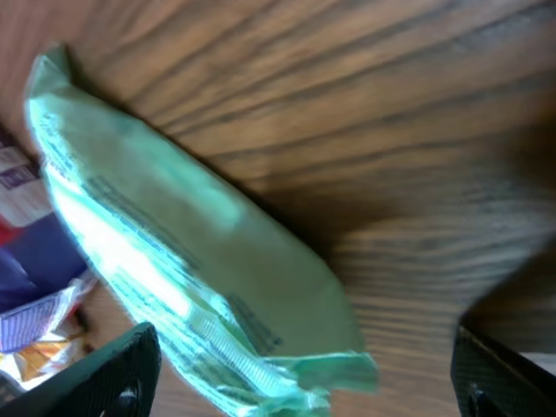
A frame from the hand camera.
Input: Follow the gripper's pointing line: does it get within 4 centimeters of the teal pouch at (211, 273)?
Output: yes
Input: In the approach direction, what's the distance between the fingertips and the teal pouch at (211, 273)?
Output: 0.8 centimeters
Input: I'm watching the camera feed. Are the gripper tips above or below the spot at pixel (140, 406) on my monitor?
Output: above
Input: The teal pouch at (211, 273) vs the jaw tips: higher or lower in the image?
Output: higher
